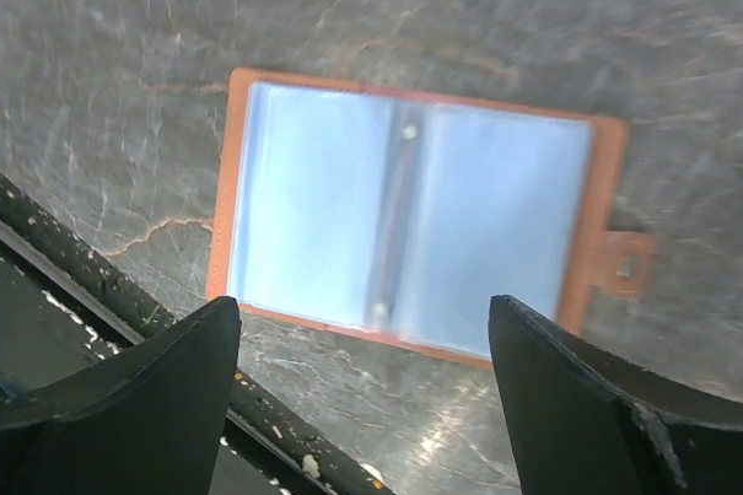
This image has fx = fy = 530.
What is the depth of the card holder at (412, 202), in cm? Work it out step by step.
Real size ≈ 17.8 cm
Edges: (218, 194), (649, 256)
Size in the image = √((649 - 218)² + (256 - 194)²) = 435 px
Depth = focal length · real size / size in the image = 530 · 17.8 / 435 = 21.7 cm
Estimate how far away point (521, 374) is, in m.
0.120
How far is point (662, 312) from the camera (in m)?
0.200
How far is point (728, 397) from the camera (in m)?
0.198
